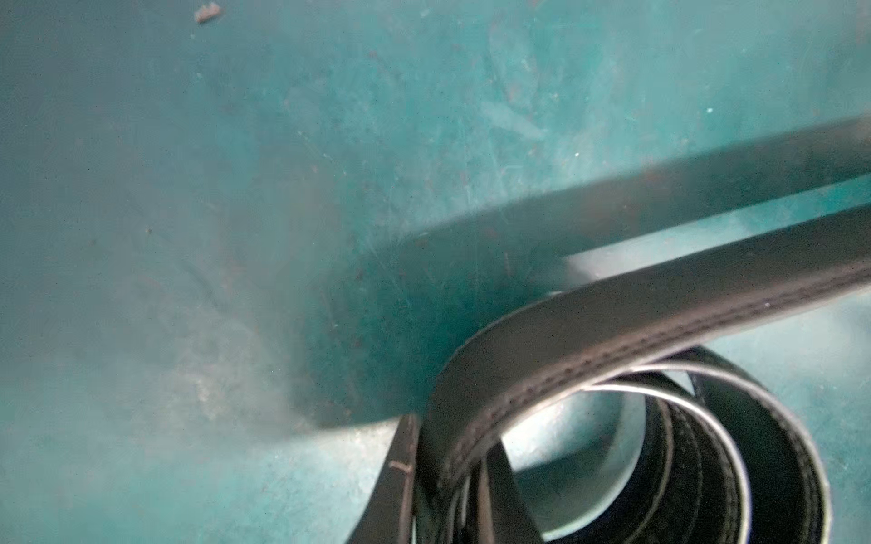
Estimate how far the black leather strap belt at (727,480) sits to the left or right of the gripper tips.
Something like 95 millimeters to the right.
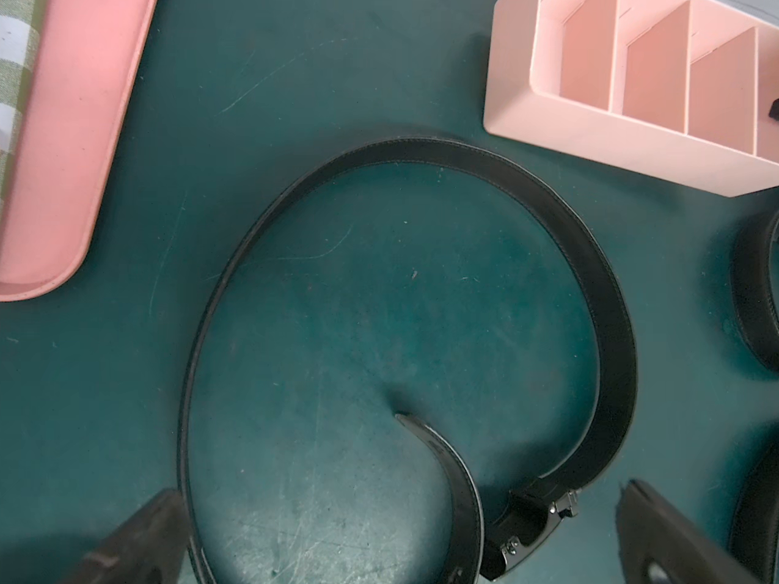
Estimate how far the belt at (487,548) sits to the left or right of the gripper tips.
Something like 62 millimeters to the right.
